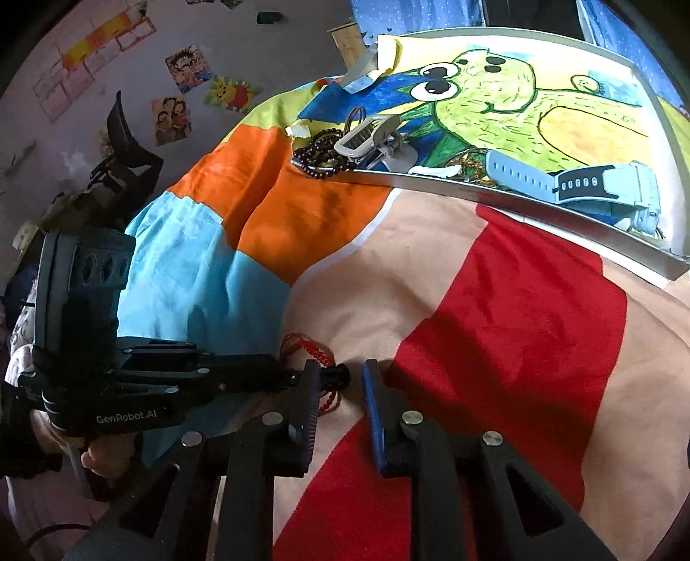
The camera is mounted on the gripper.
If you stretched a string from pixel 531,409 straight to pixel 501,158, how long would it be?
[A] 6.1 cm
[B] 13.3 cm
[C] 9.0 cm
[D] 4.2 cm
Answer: B
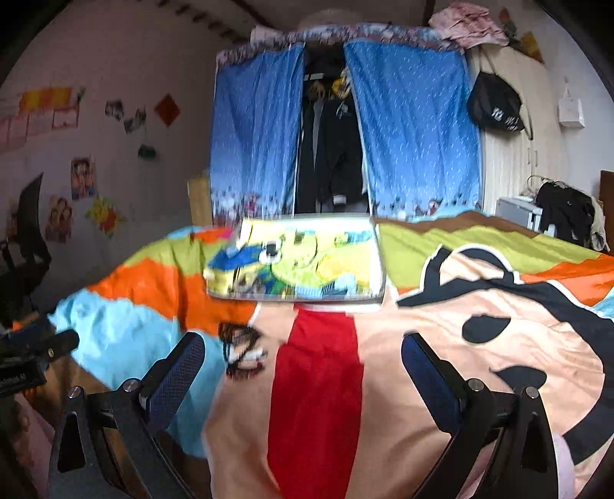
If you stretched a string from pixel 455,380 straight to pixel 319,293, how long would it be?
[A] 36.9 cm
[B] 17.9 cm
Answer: A
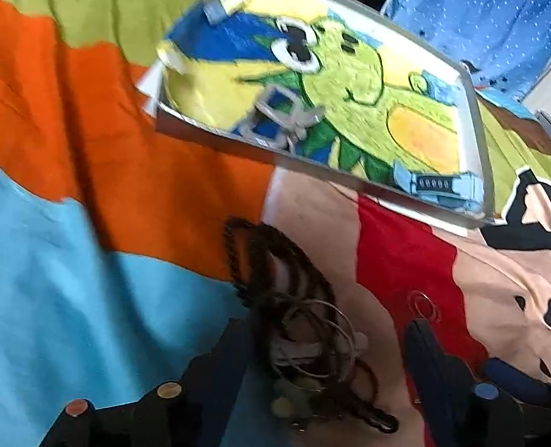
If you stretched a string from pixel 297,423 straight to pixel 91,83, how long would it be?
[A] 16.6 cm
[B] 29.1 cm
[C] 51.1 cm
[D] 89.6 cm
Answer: B
